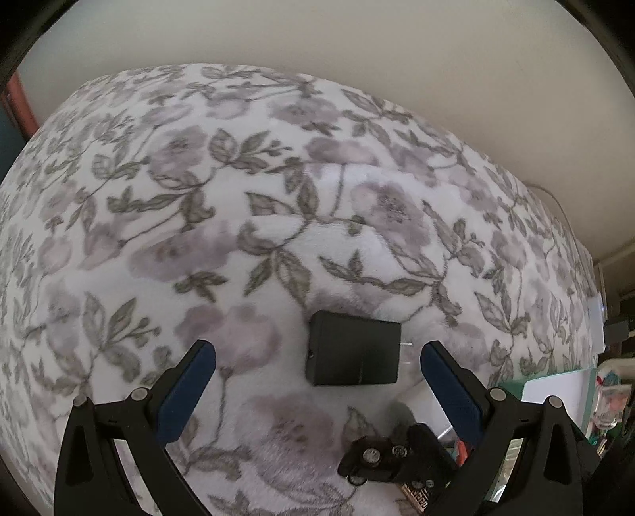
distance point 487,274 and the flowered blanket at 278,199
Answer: It's about 0.201 m.
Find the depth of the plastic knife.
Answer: I can't answer that: there isn't a plastic knife in the photo.
